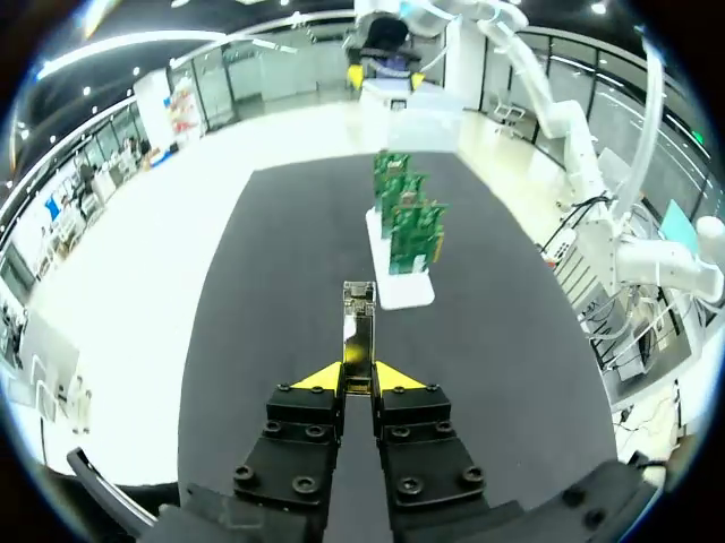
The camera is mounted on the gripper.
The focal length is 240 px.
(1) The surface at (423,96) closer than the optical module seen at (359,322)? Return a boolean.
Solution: False
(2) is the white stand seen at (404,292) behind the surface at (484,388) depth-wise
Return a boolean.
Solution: True
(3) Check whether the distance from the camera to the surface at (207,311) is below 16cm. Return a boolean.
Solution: False
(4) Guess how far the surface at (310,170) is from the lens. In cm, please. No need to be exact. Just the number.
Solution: 65
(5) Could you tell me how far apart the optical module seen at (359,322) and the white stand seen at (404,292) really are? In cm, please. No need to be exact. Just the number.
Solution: 25
